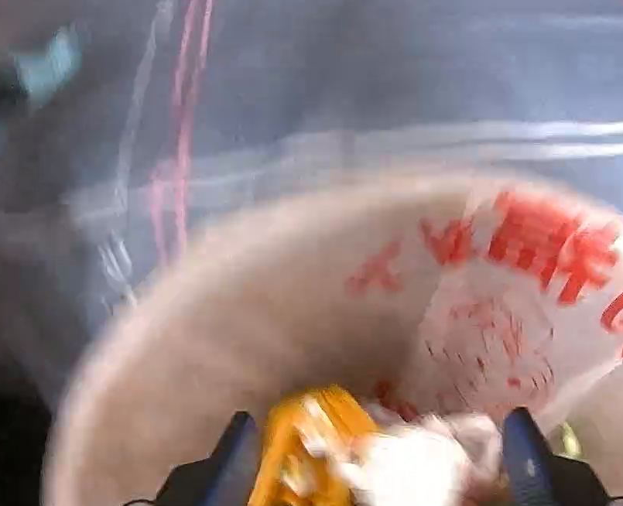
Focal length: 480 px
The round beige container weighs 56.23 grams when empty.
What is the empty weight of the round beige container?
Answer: 56.23 grams
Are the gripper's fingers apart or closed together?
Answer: They are apart (open).
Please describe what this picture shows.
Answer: Two dark gripper fingers reach into a round, pale container with an orange item, a white item and red-printed paper inside, set against a dark surface with white and pink lines.
i need the depth for the spot at column 100, row 476
[mm] Just the number.
Answer: 171
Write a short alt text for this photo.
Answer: A blurry view down into a round beige container holding an orange item, something white and paper with red printing.
Need depth of the white wad at column 408, row 493 from the camera. [mm] Just the number.
Answer: 162
As seen in the photo, which lies farther from the camera: the spot at column 476, row 68 or the spot at column 146, row 326?
Answer: spot at column 476, row 68
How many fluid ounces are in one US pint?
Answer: 16 fluid ounces
depth of the spot at column 403, row 87
[mm] Just the number.
Answer: 252
